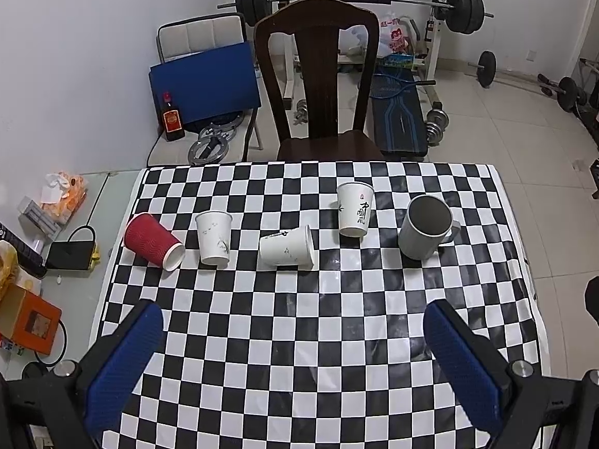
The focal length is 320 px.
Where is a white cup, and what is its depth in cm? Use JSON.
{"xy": [356, 197], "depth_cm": 53.5}
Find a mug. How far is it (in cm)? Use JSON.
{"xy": [436, 218], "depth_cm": 49.8}
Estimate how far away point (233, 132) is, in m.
1.18
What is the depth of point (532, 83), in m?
2.00
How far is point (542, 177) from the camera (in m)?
1.53
